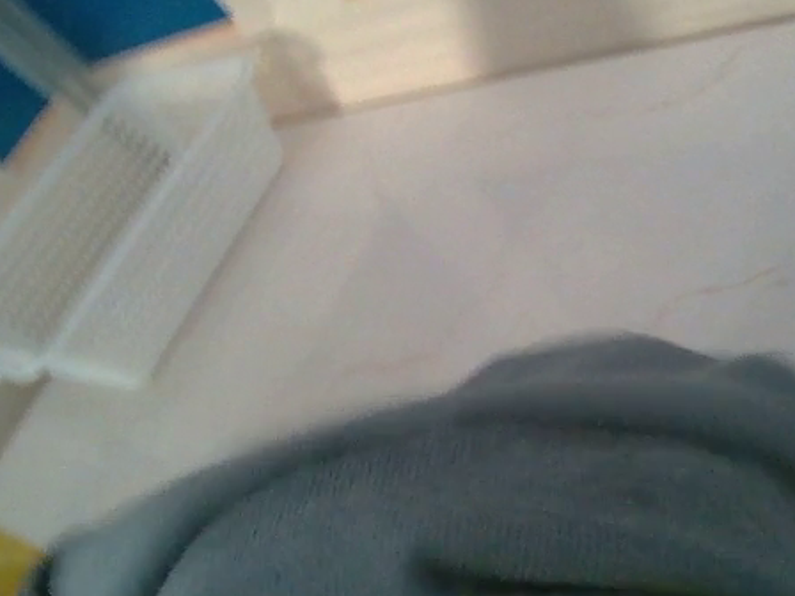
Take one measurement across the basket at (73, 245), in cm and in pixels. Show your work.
Real size ≈ 33.8 cm
Opposite edges: (18, 382), (242, 59)
Size in the image = sqrt((242 - 18)^2 + (382 - 59)^2) = 393 px
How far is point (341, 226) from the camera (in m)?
0.61
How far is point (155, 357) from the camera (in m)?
0.62
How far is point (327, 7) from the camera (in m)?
0.61
